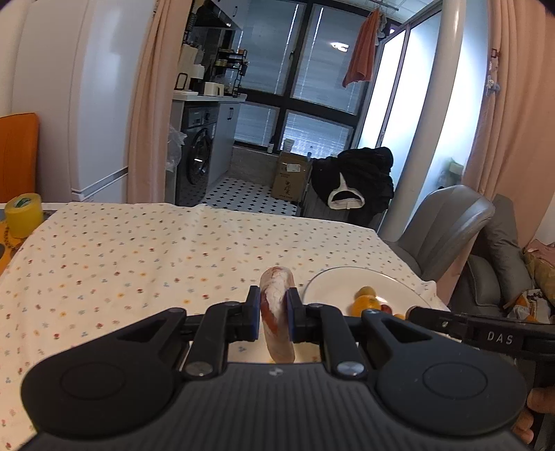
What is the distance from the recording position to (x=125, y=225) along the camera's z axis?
391 millimetres

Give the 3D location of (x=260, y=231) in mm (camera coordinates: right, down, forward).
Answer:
(-27, -2, 479)

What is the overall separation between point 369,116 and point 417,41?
0.97 meters

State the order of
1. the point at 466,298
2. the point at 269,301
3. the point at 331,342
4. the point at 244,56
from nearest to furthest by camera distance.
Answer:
1. the point at 331,342
2. the point at 269,301
3. the point at 466,298
4. the point at 244,56

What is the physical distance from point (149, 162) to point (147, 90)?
339 millimetres

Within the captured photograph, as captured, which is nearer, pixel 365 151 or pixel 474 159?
pixel 474 159

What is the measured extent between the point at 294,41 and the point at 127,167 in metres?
2.27

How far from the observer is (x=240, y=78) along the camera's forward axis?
2.37 metres

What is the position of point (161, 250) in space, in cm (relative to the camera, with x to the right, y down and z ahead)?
(-16.9, 2.7, 35.8)

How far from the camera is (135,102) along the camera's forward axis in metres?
0.89

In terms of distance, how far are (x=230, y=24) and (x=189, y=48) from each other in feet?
2.96

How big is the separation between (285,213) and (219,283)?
200.7cm

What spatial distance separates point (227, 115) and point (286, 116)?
0.72 m

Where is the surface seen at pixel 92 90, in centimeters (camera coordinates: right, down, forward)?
(-62.5, -48.5, 61.8)

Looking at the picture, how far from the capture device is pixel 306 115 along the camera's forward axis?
8.374 feet

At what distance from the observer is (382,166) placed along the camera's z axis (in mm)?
1221

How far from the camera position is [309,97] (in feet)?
8.04

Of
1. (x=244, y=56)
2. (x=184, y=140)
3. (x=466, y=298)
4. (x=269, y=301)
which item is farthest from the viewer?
(x=244, y=56)

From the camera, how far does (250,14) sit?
2103 mm

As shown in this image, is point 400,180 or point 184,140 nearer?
point 400,180

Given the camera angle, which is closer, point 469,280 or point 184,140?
point 469,280

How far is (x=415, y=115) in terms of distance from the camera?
49.12 inches

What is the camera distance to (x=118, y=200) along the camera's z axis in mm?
1006
